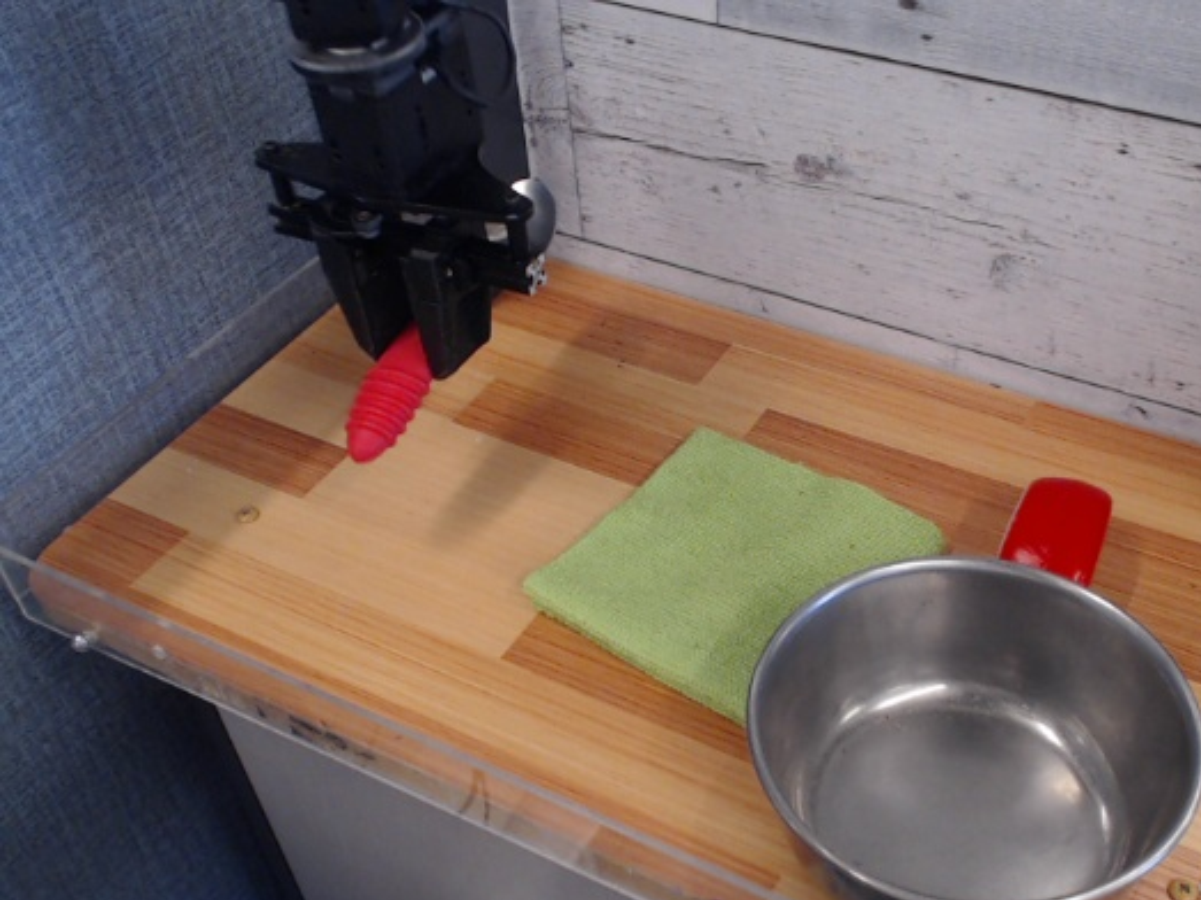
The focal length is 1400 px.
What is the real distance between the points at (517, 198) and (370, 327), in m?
0.080
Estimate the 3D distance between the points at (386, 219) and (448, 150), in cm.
3.3
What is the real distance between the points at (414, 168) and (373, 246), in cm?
3.9
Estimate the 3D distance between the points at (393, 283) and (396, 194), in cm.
5.5
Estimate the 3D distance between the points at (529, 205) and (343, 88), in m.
0.062
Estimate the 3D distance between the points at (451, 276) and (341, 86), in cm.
6.3
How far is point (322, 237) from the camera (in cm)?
44.5
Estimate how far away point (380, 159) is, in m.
0.416
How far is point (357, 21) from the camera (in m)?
0.391
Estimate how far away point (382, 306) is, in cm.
47.1
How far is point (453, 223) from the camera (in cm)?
43.4
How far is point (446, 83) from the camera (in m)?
0.427
